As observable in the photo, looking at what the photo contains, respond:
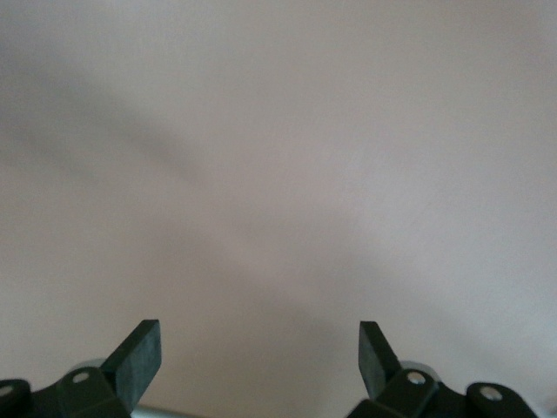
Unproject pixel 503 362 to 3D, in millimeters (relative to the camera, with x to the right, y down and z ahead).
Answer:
(318, 215, 479)

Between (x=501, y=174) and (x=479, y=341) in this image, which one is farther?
(x=479, y=341)

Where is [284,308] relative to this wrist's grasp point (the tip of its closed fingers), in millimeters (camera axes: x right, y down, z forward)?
(14, 54, 243)

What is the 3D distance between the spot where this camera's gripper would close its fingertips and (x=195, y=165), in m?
0.229

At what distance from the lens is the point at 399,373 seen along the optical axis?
0.110 metres

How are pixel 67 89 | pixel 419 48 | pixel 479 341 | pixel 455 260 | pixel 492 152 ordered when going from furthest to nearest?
1. pixel 479 341
2. pixel 455 260
3. pixel 492 152
4. pixel 419 48
5. pixel 67 89

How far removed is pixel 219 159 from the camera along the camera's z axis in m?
0.350

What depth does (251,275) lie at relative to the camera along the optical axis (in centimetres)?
39.0

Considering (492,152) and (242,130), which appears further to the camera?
(492,152)

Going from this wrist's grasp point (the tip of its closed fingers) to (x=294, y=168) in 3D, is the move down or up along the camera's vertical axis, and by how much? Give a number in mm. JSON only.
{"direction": "up", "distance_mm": 110}

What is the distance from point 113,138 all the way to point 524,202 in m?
0.474

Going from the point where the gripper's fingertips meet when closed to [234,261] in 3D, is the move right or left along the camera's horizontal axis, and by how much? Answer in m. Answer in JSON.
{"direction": "left", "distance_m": 0.043}

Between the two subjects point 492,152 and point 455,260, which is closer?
point 492,152

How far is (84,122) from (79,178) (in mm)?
56

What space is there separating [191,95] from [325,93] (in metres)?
0.134

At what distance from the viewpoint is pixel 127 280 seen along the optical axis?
1.222 feet

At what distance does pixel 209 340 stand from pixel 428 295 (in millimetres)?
281

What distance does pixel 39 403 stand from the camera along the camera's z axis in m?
0.101

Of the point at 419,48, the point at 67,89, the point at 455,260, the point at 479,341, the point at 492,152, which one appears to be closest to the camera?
the point at 67,89

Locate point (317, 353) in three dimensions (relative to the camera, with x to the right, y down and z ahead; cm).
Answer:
(4.6, 18.0, 43.2)

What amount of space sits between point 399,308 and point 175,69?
37.9cm

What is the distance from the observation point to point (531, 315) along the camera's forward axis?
46.1 centimetres

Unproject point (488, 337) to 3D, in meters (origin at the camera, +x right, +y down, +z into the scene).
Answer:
(0.287, 0.172, 0.462)

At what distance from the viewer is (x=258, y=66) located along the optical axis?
0.330 metres

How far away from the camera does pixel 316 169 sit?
36.6 cm

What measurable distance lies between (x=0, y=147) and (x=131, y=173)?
121 mm

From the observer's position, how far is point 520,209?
0.412 meters
